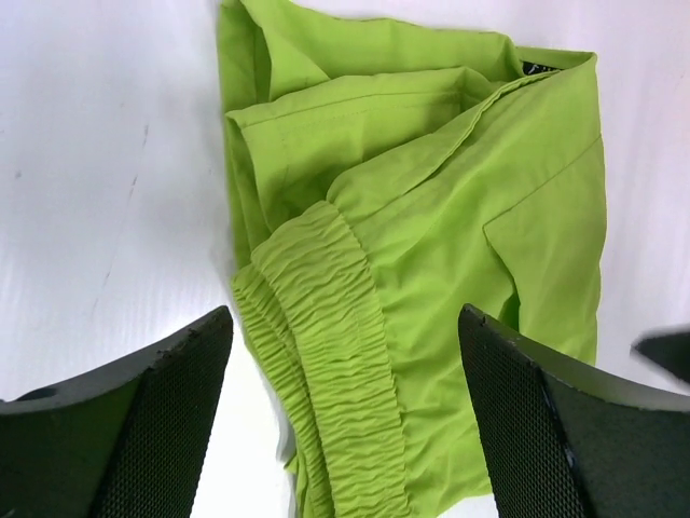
(1) left or right of the jaws: the green cloth at (413, 178)
Solution: Right
(2) What is the depth gap between the gripper fingertips and the green cloth at (413, 178), along the approach direction only, in centimeters?
Solution: Approx. 7.7 centimeters
(3) Give me the side offset to the ribbed waistband at (305, 294), measured from the fingertips. (in centimeters)
Solution: Left by 1.4 centimeters
(4) How far must the jaws travel forward to reach the level of the ribbed waistband at (305, 294), in centimeters?
Solution: Approx. 2.5 centimeters
